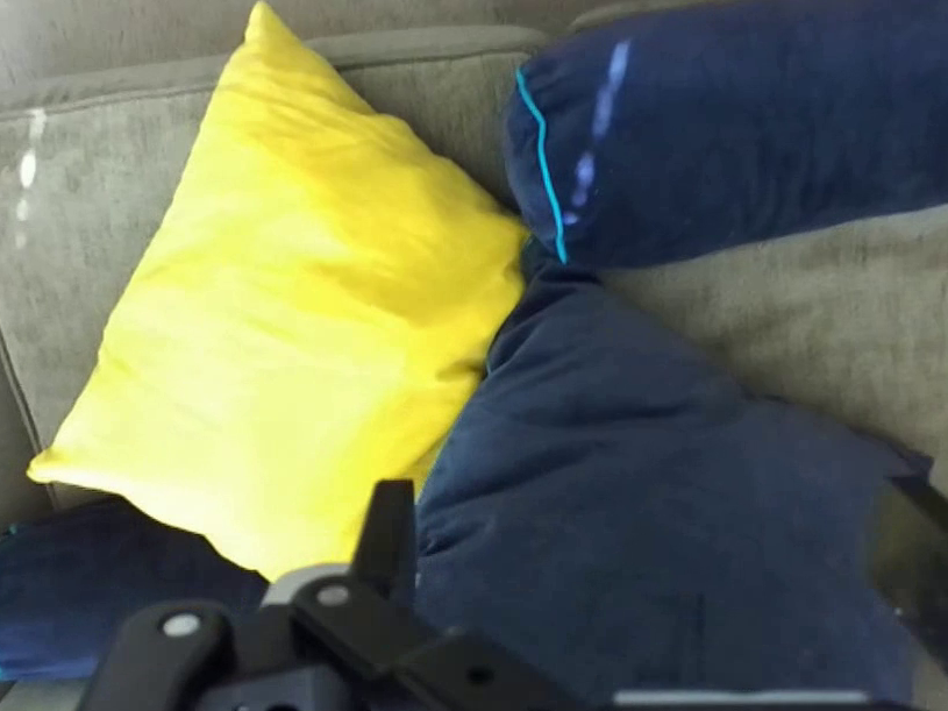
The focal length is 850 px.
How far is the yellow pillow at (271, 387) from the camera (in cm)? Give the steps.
Physical span ≈ 36.0 cm
Opposite edges: (201, 532), (401, 122)
Span in the image = √((401 − 201)² + (532 − 122)²) = 456 px
Depth = focal length × physical span / span in the image = 850 × 36.0 / 456 = 67.1 cm
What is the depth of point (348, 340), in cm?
61.8
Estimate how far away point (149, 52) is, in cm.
118.6
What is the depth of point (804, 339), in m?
0.74
